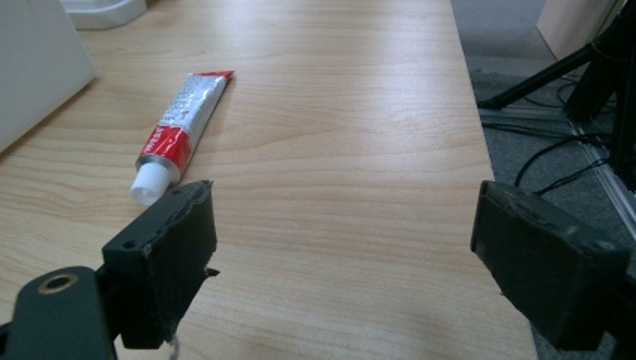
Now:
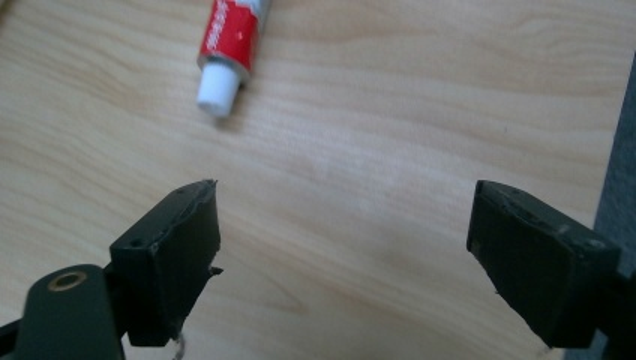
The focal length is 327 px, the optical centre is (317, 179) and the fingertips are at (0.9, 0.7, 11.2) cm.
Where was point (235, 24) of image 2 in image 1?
[168, 137]
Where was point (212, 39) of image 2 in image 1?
[148, 147]
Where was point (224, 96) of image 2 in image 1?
[155, 185]
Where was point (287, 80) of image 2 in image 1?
[214, 176]
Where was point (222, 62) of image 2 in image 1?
[155, 161]
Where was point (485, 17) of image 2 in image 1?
[365, 117]
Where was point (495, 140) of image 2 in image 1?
[395, 186]
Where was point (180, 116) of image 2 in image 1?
[118, 215]
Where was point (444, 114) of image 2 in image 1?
[348, 176]
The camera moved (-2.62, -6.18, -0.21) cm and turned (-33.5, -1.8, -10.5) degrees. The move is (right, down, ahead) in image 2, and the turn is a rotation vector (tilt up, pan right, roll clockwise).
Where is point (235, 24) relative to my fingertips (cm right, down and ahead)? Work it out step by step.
Match in image 1: (168, 137)
Lens distortion: small
With the camera's turn undone = (168, 137) rotated by (33.5, 1.8, 10.5) degrees = (167, -140)
Parallax in y = -140 - 24 = -164 px
Pixels from centre = -140 - 179 = -319 px
Depth = (focal length × move down - pixels from centre × move ahead) / parallax = (327 × (-6.18) - (-319) × (-0.21)) / (-164) = (-2020.86 - 66.99) / (-164) = -2087.85 / (-164) = 12.7 cm
Right of the camera = (x - centre x) × depth / focal length = (235 - 317) × 12.7 / 327 = -3.2 cm
Down from the camera = (y - centre y) × depth / focal length = (24 - 179) × 12.7 / 327 = -6.0 cm
From the fingertips = (right, down, depth) - fingertips = (-3.2, -6.0, 12.7) - (0.9, 0.7, 11.2) = (-4.1, -6.7, 1.5) cm
Between the fingers? no
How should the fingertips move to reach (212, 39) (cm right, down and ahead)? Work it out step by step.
Match in image 1: (148, 147)
Lens distortion: small
With the camera's turn undone = (148, 147) rotated by (33.5, 1.8, 10.5) degrees = (142, -127)
Parallax in y = -127 - 39 = -166 px
Pixels from centre = -127 - 179 = -306 px
Depth = (focal length × move down - pixels from centre × move ahead) / parallax = (327 × (-6.18) - (-306) × (-0.21)) / (-166) = (-2020.86 - 64.26) / (-166) = -2085.12 / (-166) = 12.6 cm
Right of the camera = (x - centre x) × depth / focal length = (212 - 317) × 12.6 / 327 = -4.0 cm
Down from the camera = (y - centre y) × depth / focal length = (39 - 179) × 12.6 / 327 = -5.4 cm
From the fingertips = (right, down, depth) - fingertips = (-4.0, -5.4, 12.6) - (0.9, 0.7, 11.2) = (-4.9, -6.1, 1.4) cm
Between the fingers? no
